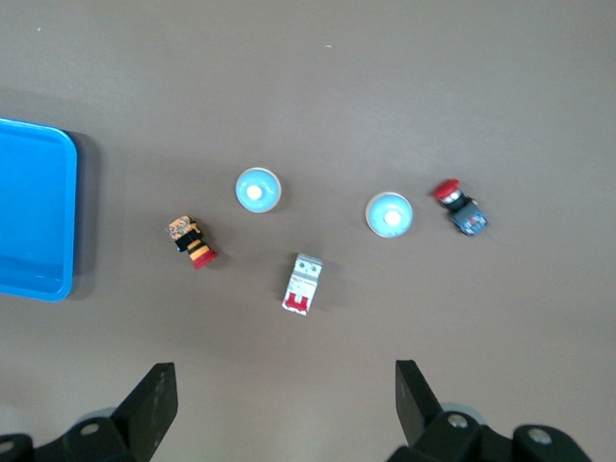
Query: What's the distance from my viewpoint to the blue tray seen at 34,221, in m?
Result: 0.57 m
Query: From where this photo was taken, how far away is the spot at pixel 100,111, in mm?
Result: 532 mm
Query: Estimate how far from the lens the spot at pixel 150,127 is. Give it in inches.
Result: 21 in
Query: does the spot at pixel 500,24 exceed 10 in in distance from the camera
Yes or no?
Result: Yes
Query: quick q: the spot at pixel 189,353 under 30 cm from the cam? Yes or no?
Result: No
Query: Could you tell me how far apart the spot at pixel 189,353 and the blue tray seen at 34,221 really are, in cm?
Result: 32 cm
